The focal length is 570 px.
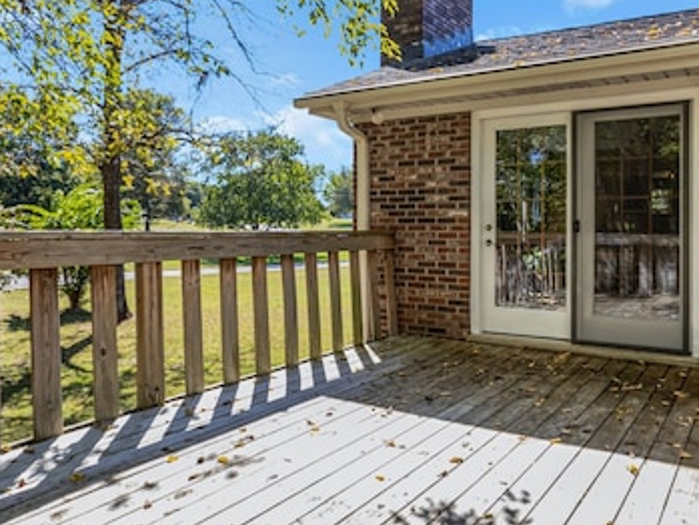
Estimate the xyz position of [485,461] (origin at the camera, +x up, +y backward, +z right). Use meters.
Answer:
(-0.90, -2.58, 0.63)

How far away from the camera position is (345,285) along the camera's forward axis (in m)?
13.0

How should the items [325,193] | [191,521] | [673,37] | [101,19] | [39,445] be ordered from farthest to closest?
[325,193]
[101,19]
[673,37]
[39,445]
[191,521]

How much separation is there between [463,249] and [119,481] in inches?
137

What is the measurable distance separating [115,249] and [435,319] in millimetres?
3068

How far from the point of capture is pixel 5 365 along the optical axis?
6.12m

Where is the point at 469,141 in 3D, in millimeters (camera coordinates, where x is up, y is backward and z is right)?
(1098, -5057, 1104)

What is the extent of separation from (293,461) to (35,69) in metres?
4.08

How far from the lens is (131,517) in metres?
2.19

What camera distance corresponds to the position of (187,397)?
3.60 meters

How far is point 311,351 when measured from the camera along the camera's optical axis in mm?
4528

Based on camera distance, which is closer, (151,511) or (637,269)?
(151,511)

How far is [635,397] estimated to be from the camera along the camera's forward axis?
3417 mm

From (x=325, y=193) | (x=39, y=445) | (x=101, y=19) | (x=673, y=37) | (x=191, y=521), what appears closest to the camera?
(x=191, y=521)

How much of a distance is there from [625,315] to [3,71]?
18.2 feet

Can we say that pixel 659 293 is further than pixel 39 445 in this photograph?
Yes

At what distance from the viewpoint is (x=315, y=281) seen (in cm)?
463

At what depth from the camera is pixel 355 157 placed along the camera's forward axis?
5.77 m

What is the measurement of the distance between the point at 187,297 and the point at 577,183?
313 centimetres

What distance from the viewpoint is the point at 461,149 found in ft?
16.8

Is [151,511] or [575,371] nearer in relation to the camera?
[151,511]

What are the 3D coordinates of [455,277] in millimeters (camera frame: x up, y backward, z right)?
(-134, -5214, 1000)

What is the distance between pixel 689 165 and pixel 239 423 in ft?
11.9
